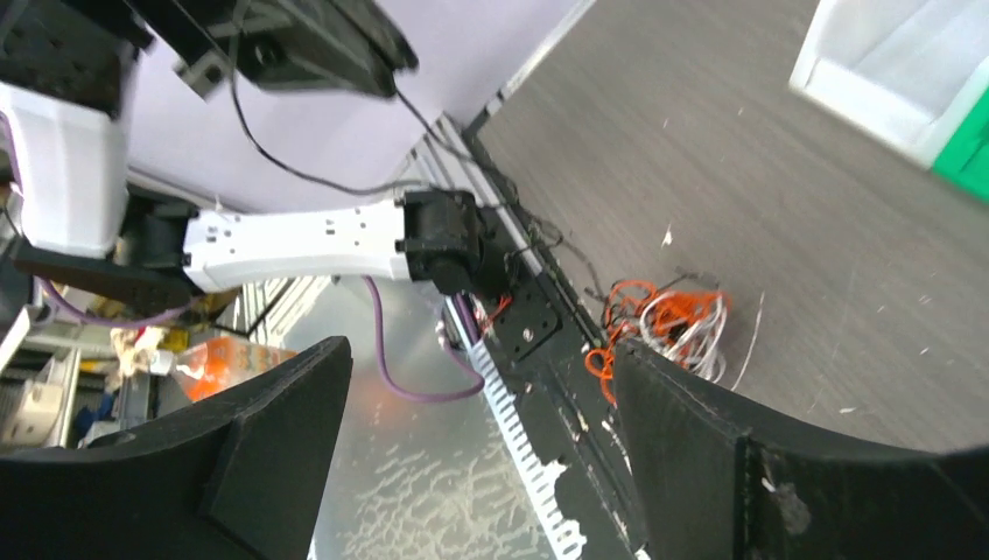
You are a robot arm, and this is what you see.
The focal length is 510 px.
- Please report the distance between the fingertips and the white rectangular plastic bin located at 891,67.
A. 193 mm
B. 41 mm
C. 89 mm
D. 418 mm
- D
